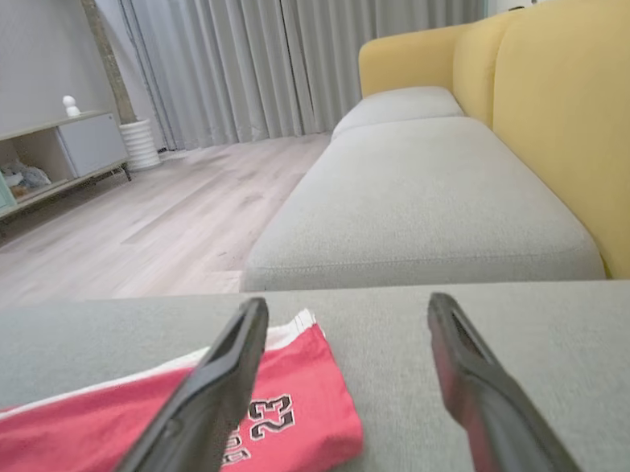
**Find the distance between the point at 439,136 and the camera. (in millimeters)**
1166 mm

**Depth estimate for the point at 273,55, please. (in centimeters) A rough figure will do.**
362 cm

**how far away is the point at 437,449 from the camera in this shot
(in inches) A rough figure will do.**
9 in

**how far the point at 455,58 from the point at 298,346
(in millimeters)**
2522 mm

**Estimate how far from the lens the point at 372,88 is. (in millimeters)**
2898 mm

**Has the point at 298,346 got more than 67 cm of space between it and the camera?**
no

